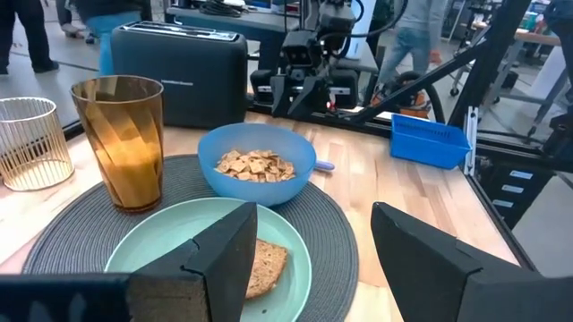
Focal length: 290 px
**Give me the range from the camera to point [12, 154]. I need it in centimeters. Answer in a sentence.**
I'd say 36.9 cm.

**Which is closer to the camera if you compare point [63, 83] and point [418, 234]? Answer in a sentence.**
It's point [418, 234].

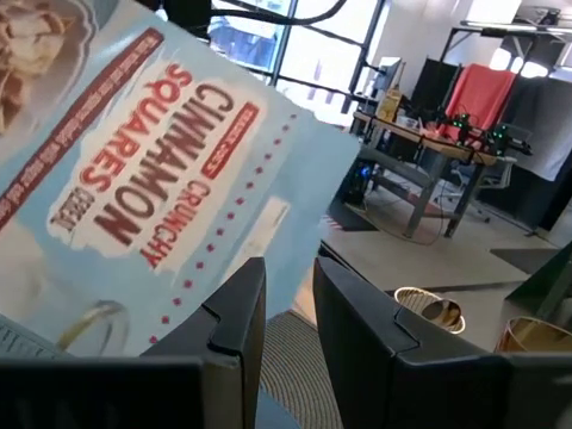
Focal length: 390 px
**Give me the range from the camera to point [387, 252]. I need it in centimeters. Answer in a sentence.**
I'd say 304.9 cm.

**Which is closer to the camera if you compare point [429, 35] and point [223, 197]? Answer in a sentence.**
It's point [223, 197].

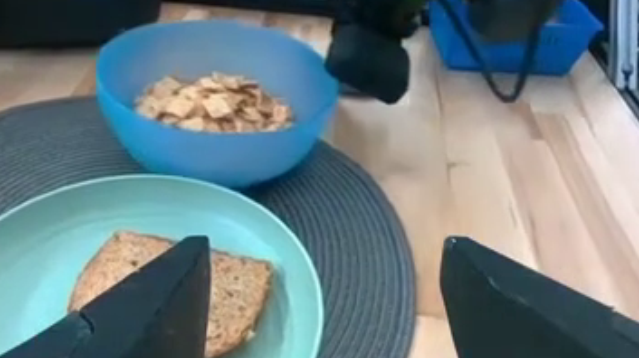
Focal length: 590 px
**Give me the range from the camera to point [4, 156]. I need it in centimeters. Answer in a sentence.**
I'd say 41.7 cm.

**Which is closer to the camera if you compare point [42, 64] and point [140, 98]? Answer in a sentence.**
It's point [140, 98].

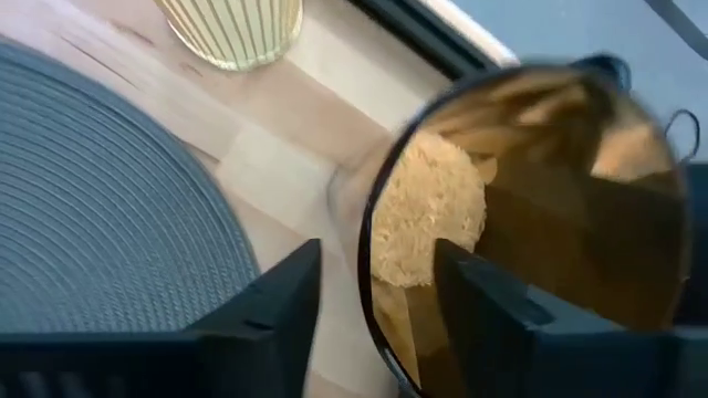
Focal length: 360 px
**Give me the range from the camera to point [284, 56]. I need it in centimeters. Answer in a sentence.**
I'd say 22.6 cm.

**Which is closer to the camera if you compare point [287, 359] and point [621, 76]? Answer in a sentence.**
It's point [287, 359].

